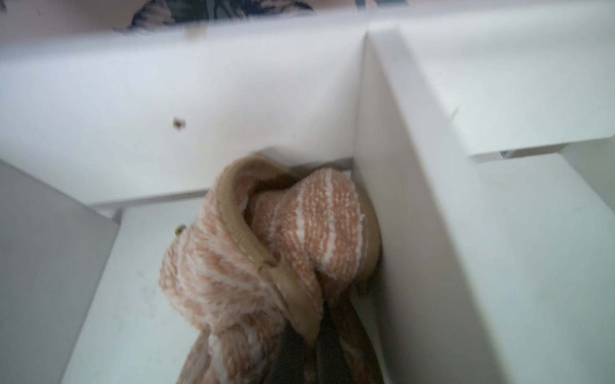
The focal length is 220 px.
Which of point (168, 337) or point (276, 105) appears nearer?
point (276, 105)

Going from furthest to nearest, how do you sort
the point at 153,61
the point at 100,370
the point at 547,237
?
the point at 547,237
the point at 100,370
the point at 153,61

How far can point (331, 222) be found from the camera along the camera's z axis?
2.97 inches

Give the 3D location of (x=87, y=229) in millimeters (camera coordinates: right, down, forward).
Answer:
(-133, 22, 130)

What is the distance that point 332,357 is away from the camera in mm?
62

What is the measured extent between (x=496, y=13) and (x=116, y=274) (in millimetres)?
225

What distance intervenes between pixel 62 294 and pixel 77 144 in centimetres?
7.7

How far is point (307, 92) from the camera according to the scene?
8.7 centimetres

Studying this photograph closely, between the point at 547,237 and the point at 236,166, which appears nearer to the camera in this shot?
the point at 236,166

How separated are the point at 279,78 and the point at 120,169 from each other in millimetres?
94

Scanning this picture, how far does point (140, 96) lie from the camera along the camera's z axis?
0.269ft

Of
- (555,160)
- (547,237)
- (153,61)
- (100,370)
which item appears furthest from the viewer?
(555,160)

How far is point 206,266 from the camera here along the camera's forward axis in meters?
0.081

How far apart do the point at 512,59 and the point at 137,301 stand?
221 mm

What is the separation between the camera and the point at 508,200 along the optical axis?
148 millimetres

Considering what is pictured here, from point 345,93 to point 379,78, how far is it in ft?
0.076

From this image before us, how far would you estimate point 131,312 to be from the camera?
0.412 ft

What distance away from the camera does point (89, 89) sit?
7.8cm

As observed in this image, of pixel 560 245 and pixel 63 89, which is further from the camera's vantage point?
pixel 560 245

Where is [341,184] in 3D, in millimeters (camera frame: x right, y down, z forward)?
(13, -2, 82)

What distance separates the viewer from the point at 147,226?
0.151 metres

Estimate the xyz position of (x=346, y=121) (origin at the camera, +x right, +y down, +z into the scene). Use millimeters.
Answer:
(18, -30, 100)
